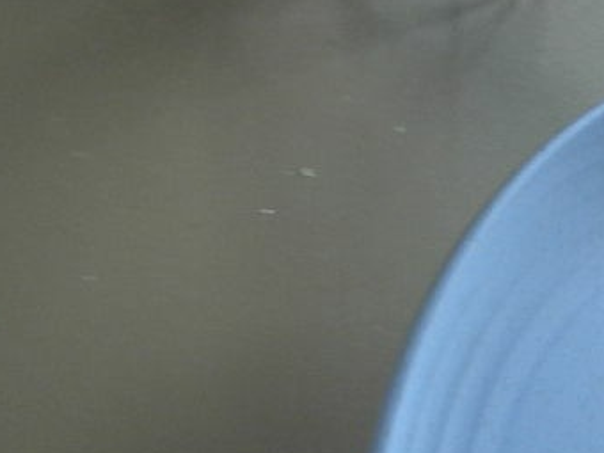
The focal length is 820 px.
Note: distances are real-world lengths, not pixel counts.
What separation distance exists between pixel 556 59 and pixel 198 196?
0.144m

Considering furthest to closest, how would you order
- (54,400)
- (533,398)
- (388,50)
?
(388,50), (54,400), (533,398)

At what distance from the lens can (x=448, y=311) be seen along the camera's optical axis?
17.5 centimetres

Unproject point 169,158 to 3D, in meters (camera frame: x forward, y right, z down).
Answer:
(0.248, -0.040, -0.020)

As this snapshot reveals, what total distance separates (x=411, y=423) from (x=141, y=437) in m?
0.096

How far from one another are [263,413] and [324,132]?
8.9cm

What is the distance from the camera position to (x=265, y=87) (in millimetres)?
260

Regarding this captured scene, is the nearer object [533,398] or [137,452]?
[533,398]

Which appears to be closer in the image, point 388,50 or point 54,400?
point 54,400

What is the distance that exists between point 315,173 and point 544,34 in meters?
0.106

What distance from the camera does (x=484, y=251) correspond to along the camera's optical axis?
0.178 metres

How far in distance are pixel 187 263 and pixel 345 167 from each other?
6.0 cm

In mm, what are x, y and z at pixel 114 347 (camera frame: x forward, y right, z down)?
(238, -53, 34)

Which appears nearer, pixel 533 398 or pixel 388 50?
pixel 533 398

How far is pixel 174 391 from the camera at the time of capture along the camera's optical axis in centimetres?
24.3

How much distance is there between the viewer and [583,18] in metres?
0.306

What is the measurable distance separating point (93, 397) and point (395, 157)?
12.1 centimetres

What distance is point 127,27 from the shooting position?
0.808 ft

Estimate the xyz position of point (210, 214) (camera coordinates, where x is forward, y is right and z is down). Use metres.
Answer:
(0.251, -0.028, -0.004)

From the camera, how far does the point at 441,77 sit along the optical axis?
0.283 metres

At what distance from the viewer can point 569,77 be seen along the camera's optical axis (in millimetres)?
301

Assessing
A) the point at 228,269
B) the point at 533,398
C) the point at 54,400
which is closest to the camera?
the point at 533,398

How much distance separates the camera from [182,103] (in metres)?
0.250
